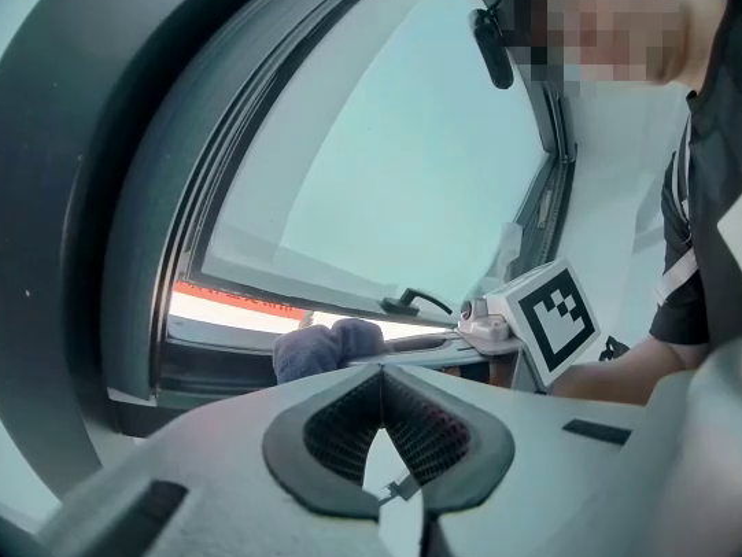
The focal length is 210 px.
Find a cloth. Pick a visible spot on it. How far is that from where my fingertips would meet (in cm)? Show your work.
Where the fingertips would meet: at (392, 357), depth ~ 11.0 cm
Cloth: at (325, 350), depth ~ 13.6 cm
Ahead = object depth - fingertip depth = 13.6 - 11.0 = 2.6 cm
Right of the fingertips ~ -4.4 cm
Down from the fingertips ~ 0.8 cm
Straight-line distance = sqrt(ahead**2 + right**2 + down**2) = sqrt(2.6**2 + (-4.4)**2 + 0.8**2) = 5.2 cm
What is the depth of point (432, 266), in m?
0.517
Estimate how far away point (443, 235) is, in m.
0.492
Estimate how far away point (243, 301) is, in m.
0.243
